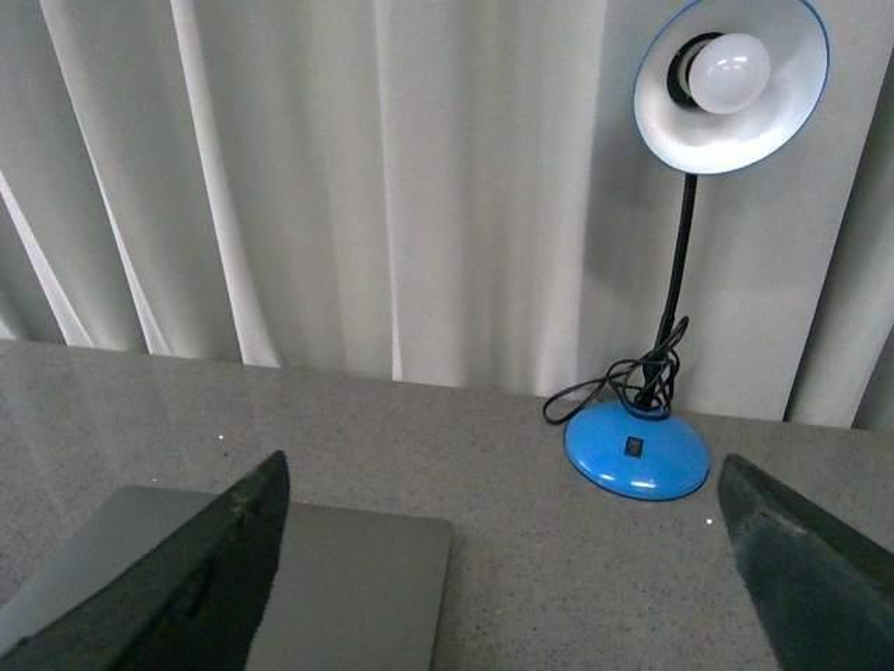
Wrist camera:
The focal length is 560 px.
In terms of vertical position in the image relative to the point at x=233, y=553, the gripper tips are further up.
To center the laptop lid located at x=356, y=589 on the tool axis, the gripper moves 7.6 cm to the left and 29.4 cm down.
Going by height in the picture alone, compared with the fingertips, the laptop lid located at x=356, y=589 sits lower.
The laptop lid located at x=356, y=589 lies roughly 35.7 cm from the fingertips.
